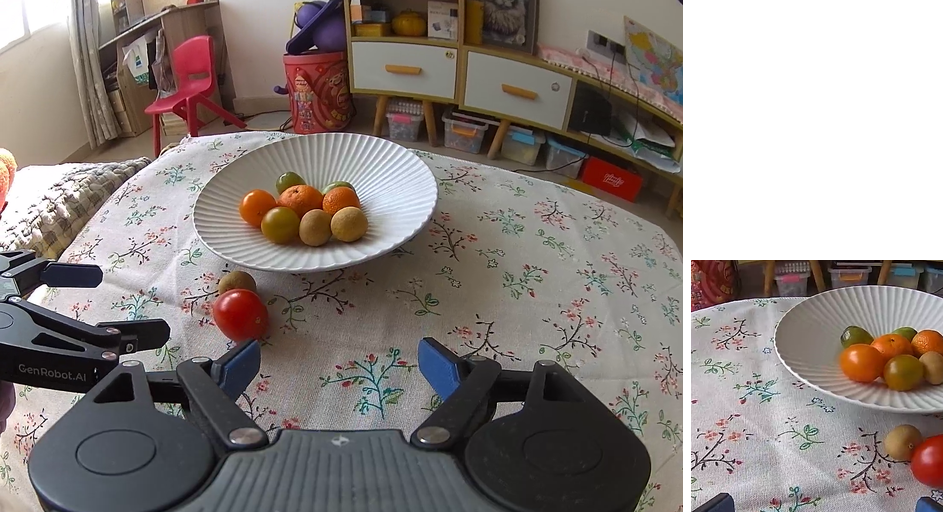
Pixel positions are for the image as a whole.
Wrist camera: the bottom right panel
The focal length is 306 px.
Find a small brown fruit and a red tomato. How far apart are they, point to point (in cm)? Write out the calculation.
Small brown fruit: pixel (903, 441), depth ≈ 19.9 cm
Red tomato: pixel (939, 460), depth ≈ 17.9 cm
Offset across the image ≈ 2.2 cm
Depth offset = 19.9 − 17.9 = 2.0 cm
Distance = √(offset across the image² + depth offset²) = √(2.2² + 2.0²) = 3.0 cm
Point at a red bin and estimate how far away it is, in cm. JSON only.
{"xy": [700, 267], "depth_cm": 94.3}
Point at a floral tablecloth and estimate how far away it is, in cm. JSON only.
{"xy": [712, 435], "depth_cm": 22.5}
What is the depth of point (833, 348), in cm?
28.0
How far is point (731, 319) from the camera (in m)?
0.334
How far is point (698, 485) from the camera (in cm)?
19.4
